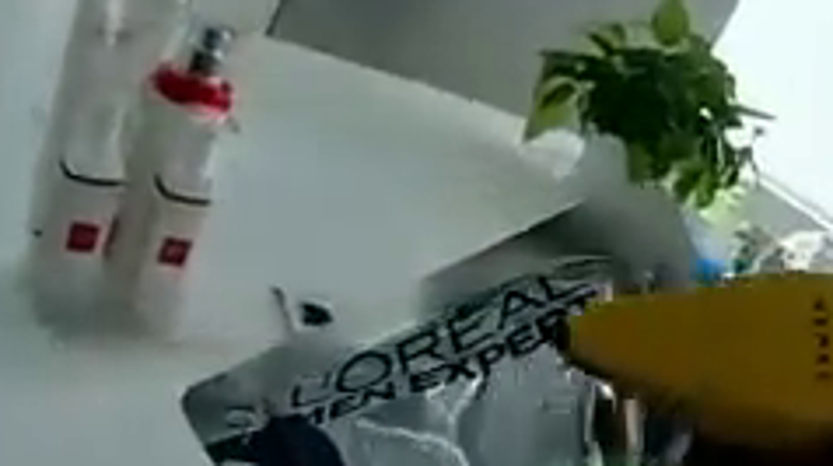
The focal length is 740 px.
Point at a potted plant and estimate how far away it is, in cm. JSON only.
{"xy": [656, 103], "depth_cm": 112.8}
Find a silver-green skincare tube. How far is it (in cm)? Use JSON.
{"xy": [474, 443], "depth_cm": 10.6}
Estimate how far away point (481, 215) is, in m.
0.866
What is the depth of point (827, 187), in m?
2.355
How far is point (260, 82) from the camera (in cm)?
93.1
